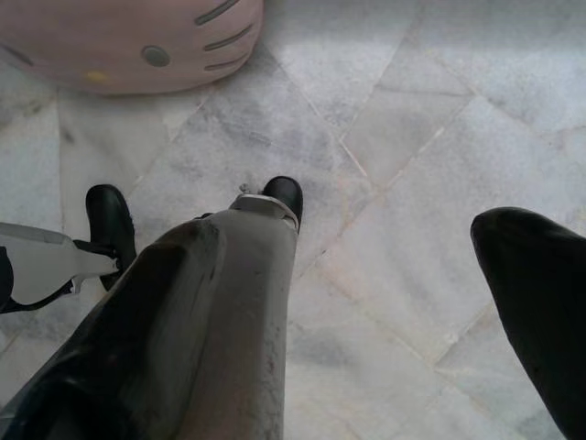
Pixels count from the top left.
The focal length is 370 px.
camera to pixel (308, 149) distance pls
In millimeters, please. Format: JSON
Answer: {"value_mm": 601}
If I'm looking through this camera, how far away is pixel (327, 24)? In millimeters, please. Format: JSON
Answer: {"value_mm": 575}
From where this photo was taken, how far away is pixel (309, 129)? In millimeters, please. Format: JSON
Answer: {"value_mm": 597}
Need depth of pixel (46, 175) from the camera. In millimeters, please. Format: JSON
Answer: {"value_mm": 645}
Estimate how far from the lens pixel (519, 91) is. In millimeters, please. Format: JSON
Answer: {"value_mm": 584}
